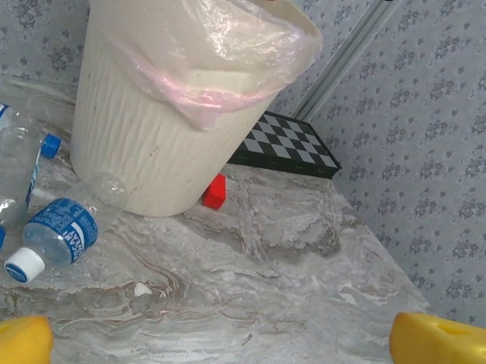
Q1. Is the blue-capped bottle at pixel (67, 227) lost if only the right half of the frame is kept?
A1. Yes.

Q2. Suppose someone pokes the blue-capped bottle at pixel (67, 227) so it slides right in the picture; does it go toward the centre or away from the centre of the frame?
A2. Toward the centre.

